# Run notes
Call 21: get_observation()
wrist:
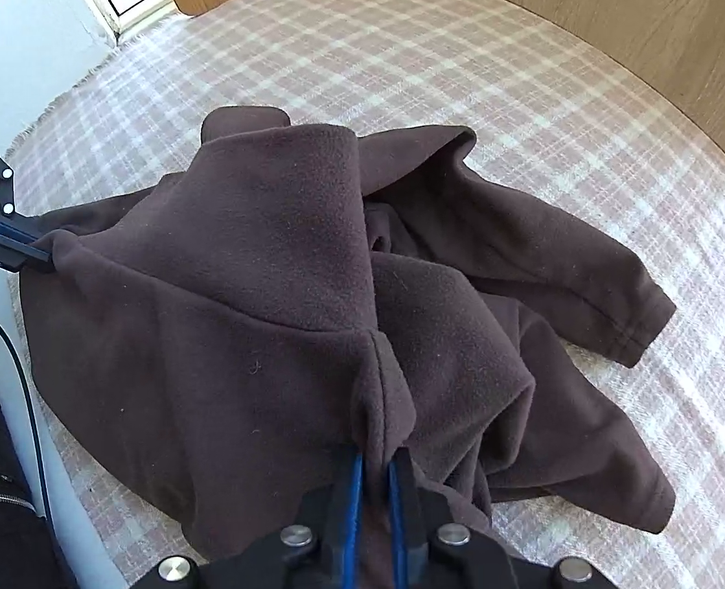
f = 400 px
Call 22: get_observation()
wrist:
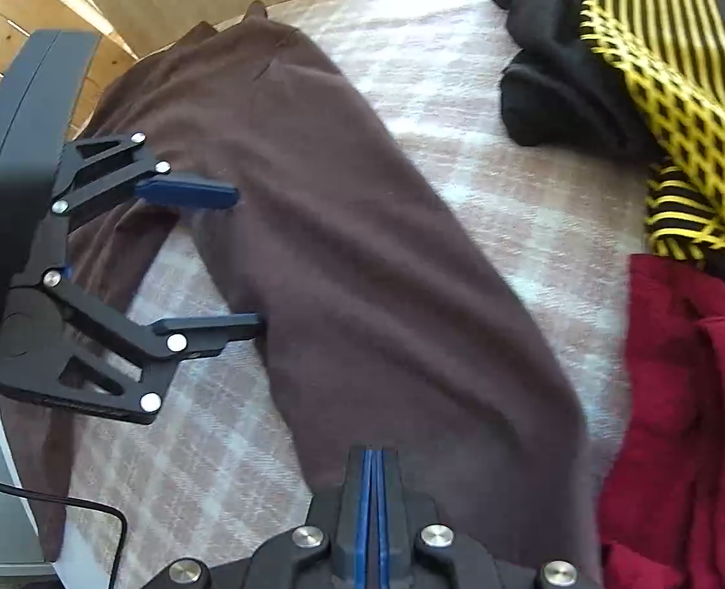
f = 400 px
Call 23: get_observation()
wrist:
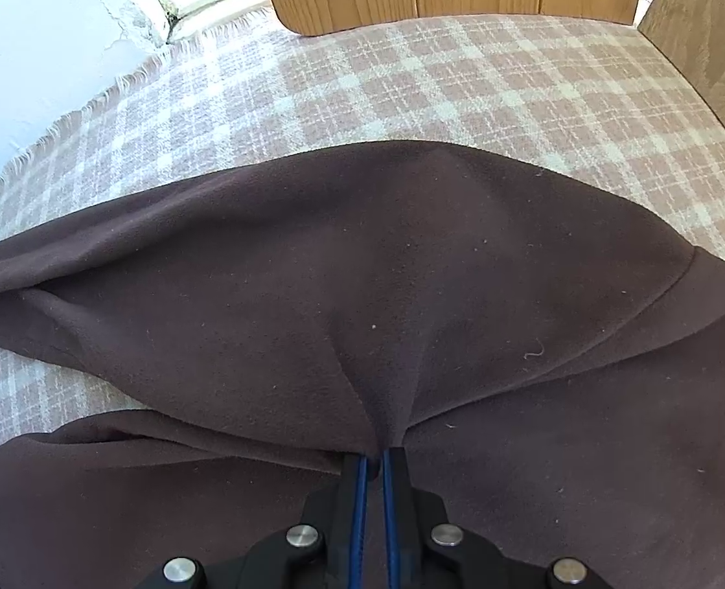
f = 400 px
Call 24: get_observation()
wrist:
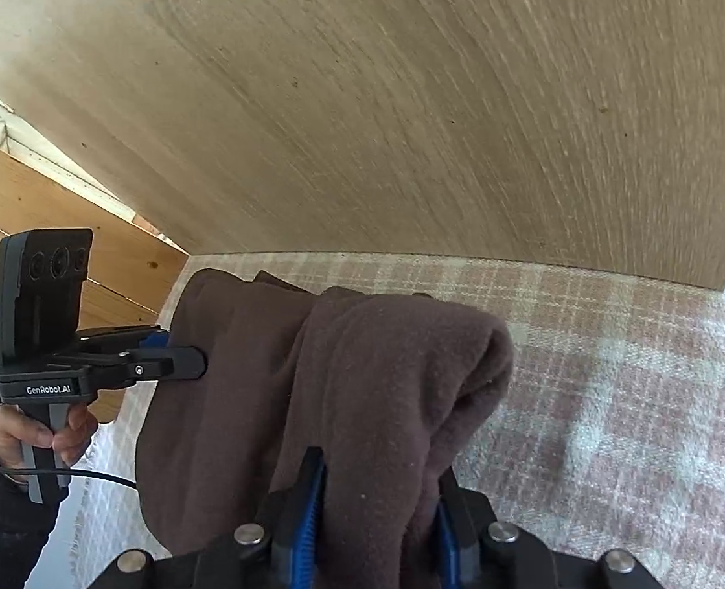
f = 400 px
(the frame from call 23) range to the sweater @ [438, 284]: 13.2 cm
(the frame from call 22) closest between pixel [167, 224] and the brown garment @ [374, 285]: The brown garment @ [374, 285]
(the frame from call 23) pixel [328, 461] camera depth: 12.0 cm
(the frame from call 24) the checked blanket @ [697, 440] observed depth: 8.8 cm
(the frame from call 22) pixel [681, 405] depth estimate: 8.5 cm
